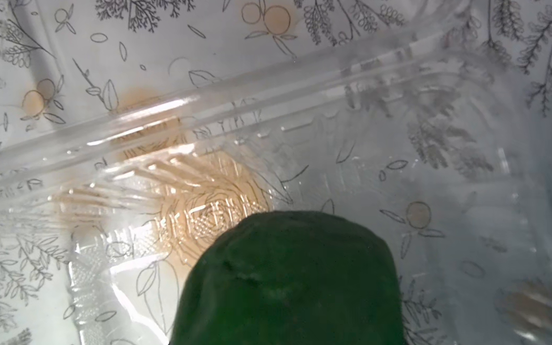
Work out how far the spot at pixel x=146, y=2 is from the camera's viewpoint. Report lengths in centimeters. 14.6 centimeters.
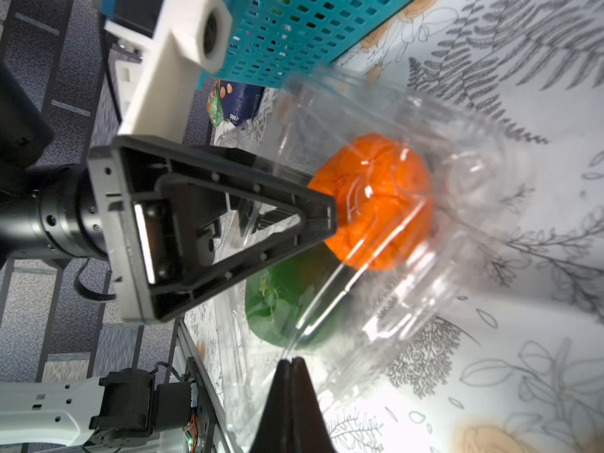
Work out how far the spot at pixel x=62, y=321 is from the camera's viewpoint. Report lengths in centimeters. 54.8 centimeters.
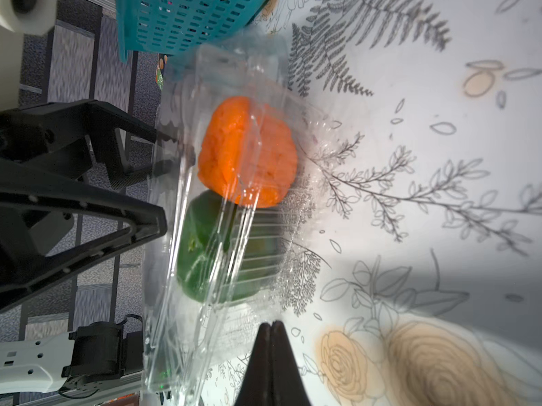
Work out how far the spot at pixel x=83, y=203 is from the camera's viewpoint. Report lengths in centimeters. 10.0 centimeters.
